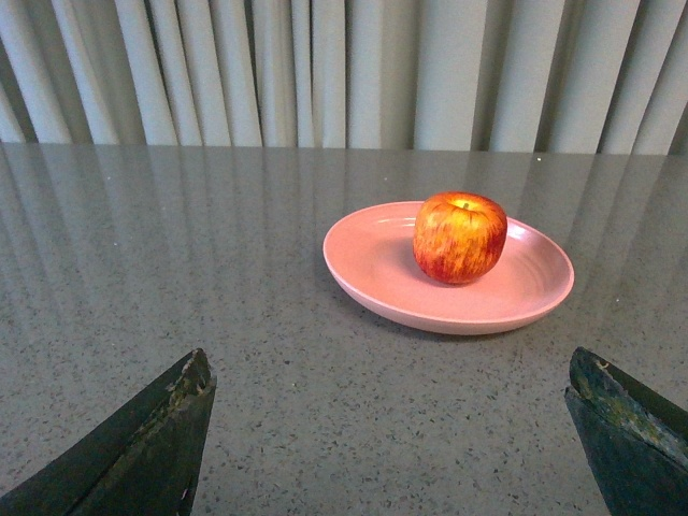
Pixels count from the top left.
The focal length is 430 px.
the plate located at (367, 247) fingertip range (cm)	28.3
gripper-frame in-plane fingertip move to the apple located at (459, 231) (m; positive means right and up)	(0.072, -0.061)
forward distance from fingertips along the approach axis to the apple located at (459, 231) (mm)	194
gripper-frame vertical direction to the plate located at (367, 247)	down
